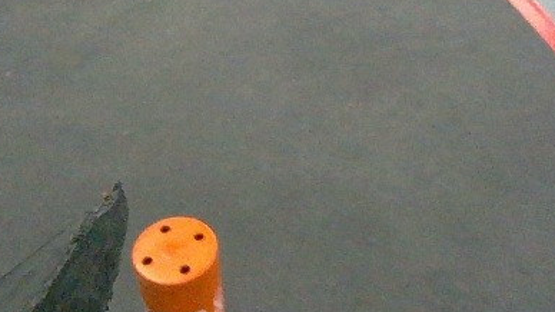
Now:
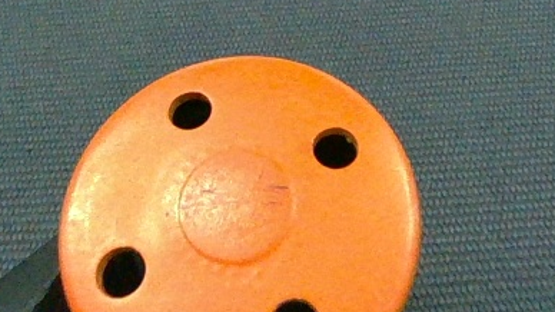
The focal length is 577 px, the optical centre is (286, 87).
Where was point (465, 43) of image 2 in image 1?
[271, 233]
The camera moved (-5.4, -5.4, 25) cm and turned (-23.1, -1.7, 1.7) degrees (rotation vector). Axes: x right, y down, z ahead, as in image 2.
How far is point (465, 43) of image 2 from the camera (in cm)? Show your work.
Same point in image 1: (271, 233)
Lens distortion: small
Without the rotation = (271, 233) rotated by (23.1, 1.7, -1.7) degrees = (289, -3)
Shift in x = 289 − 465 = -176 px
Pixels from centre = 289 − 286 = 3 px
Depth = (focal length × move right − pixels from centre × move ahead) / shift = (577 × (-5.4) − 3 × 25) / (-176) = (-3115.8 − 75) / (-176) = -3190.8 / (-176) = 18.1 cm
